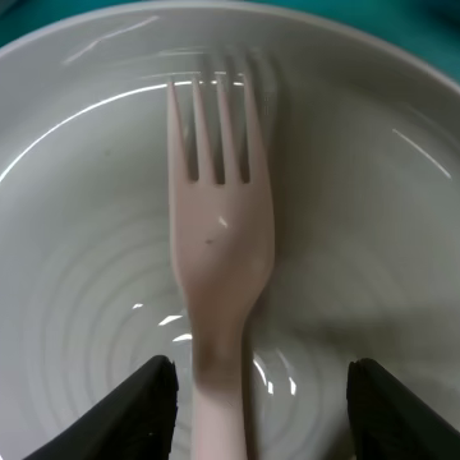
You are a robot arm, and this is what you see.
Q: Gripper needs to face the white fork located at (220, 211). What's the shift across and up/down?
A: 1.0 centimetres to the left; 3.4 centimetres up
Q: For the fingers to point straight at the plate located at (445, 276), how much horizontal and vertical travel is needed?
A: 4.4 centimetres to the right; 1.9 centimetres up
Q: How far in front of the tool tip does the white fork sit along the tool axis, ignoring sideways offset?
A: about 2.0 centimetres
